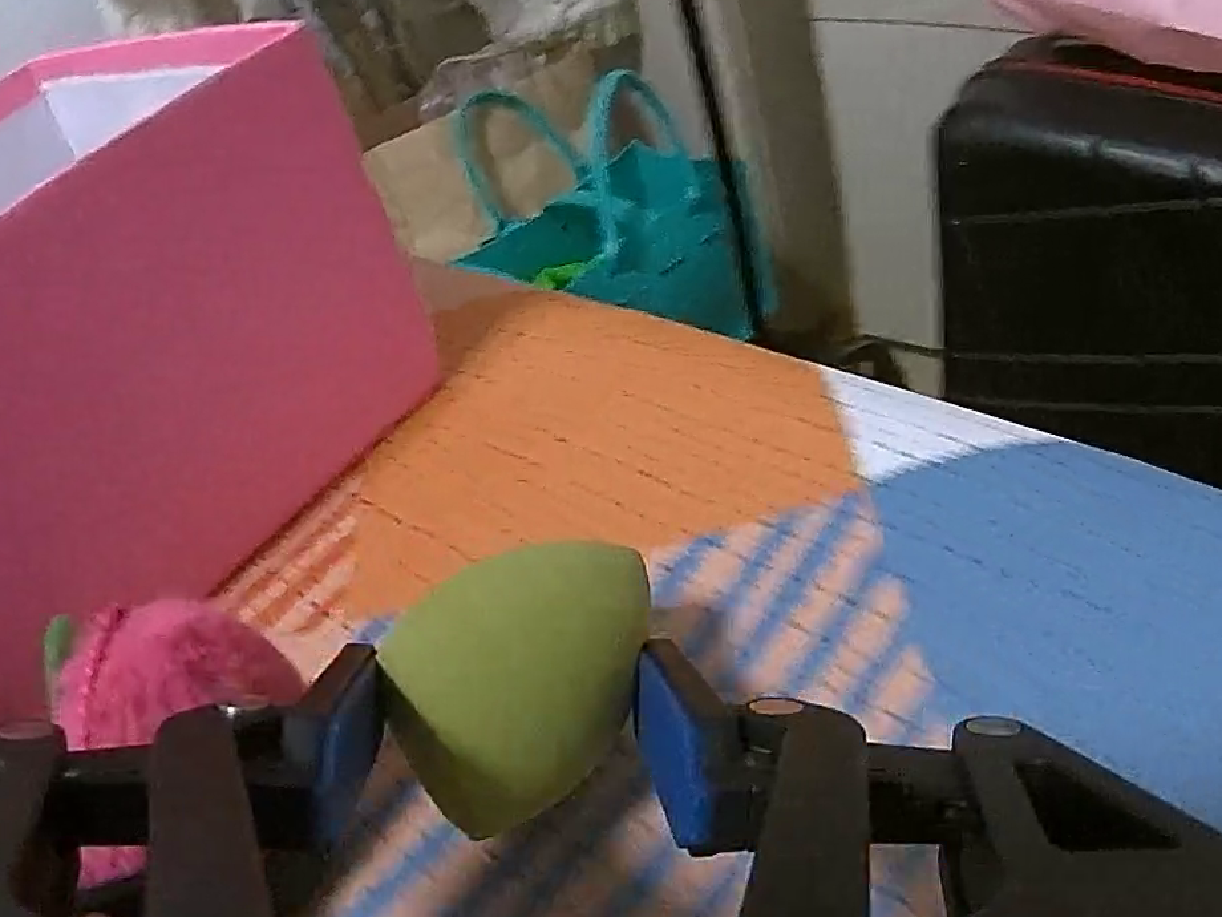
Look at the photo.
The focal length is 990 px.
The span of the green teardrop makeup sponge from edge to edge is 0.042m.
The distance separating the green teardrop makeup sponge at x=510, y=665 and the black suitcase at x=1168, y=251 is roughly 0.613m.
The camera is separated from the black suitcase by 0.536m.
